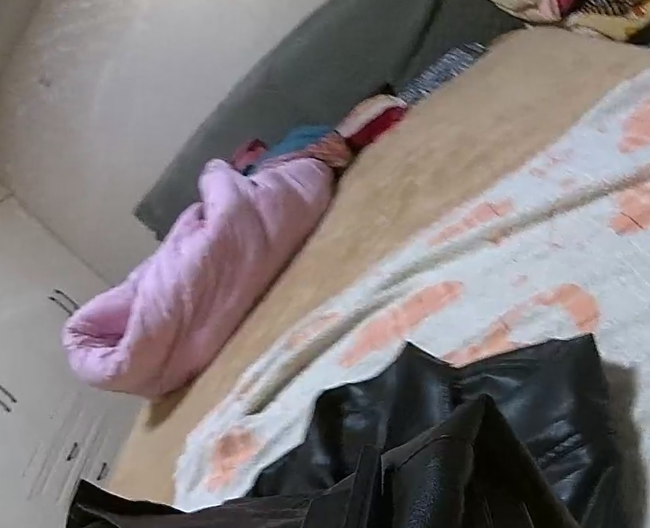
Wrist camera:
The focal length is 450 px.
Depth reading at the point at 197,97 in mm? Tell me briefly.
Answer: It's roughly 2217mm from the lens.
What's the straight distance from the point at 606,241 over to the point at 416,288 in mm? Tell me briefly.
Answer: Somewhere around 251mm.
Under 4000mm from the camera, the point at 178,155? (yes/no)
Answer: Yes.
